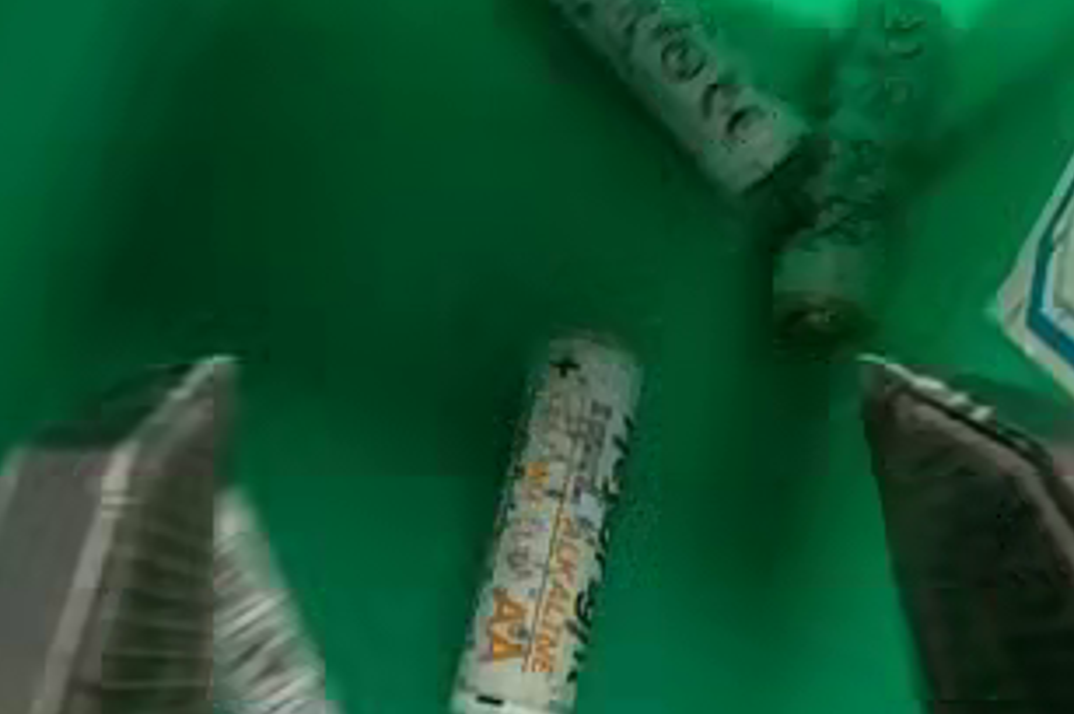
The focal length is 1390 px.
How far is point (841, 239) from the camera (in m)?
0.181
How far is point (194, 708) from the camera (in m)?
0.084
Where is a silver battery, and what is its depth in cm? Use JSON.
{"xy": [641, 26], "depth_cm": 18.8}
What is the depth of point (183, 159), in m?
0.185
